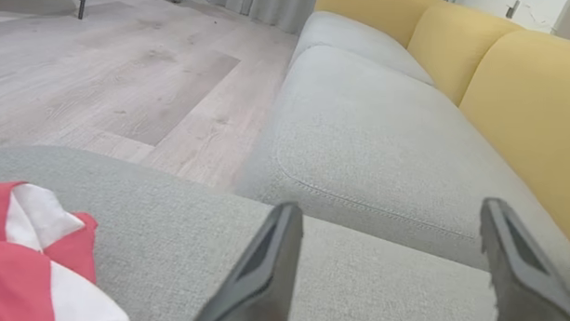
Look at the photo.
The spot at (348, 190) appears at a camera distance of 0.62 meters.
The distance between the lens and the spot at (235, 38) is 2.82 meters.
Seen from the camera, the spot at (153, 42) lies at a depth of 2.20 meters.
